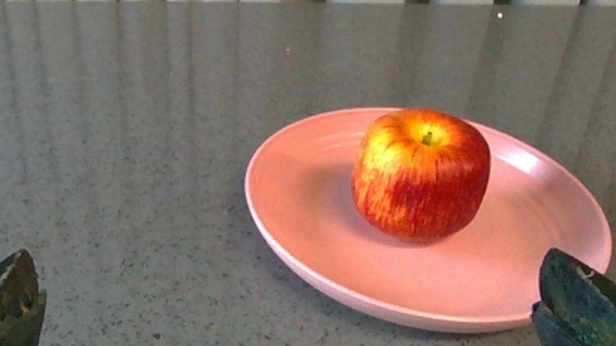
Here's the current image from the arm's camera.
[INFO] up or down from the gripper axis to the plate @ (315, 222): down
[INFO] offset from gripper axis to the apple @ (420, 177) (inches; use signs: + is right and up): +3, -4
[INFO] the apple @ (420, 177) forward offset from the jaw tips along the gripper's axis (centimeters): 17
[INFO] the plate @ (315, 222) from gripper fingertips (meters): 0.25
